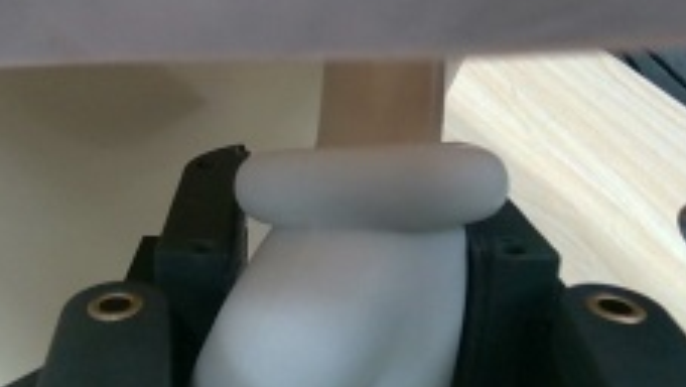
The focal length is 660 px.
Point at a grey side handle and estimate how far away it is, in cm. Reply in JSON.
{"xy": [343, 306], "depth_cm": 7.6}
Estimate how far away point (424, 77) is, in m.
0.10
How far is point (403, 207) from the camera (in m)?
0.09
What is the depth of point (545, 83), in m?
0.44
